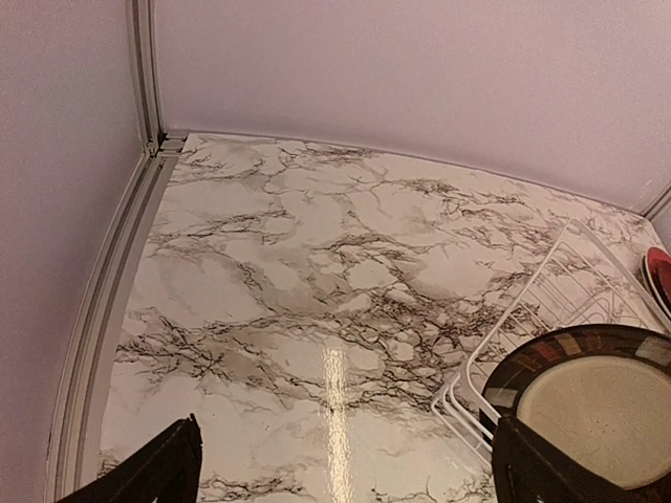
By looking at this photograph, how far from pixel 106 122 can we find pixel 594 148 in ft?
2.77

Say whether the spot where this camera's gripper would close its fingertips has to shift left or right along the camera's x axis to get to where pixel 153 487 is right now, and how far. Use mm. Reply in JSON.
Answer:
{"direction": "left", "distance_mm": 46}

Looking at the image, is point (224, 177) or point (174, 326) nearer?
point (174, 326)

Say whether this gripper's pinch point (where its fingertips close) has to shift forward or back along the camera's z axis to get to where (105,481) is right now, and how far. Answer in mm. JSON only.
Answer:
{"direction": "back", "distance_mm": 38}

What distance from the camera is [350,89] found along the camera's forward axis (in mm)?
488

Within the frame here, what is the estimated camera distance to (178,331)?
0.32 m

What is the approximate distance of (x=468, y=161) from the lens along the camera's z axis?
0.60 m

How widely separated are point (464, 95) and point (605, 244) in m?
0.41

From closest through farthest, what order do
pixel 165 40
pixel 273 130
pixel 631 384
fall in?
pixel 631 384 → pixel 165 40 → pixel 273 130

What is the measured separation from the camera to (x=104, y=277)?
358 mm

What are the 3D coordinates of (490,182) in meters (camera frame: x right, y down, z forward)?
(0.264, -0.135, 0.585)

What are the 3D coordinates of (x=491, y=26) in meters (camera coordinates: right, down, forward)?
(0.213, -0.332, 0.401)

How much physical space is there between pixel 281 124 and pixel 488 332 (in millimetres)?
428

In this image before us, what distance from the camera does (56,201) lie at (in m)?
0.28

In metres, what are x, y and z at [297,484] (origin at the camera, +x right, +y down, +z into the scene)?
(-0.038, 0.194, 0.259)

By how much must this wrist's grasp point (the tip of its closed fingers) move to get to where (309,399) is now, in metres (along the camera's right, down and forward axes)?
(-0.031, 0.077, 0.215)

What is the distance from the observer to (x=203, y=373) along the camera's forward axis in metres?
0.30

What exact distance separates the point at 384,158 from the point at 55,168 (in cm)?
46.1

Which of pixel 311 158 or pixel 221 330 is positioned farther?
pixel 311 158

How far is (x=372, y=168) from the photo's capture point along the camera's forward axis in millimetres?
529

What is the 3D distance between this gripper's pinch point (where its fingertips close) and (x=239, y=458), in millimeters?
226

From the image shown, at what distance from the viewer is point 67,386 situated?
10.81 inches

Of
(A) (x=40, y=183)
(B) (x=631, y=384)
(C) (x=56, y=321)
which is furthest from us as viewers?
(C) (x=56, y=321)

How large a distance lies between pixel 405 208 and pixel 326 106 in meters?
0.20

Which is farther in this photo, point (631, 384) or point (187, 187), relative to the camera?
point (187, 187)

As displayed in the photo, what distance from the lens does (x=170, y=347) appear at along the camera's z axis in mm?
307

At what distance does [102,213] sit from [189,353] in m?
0.25
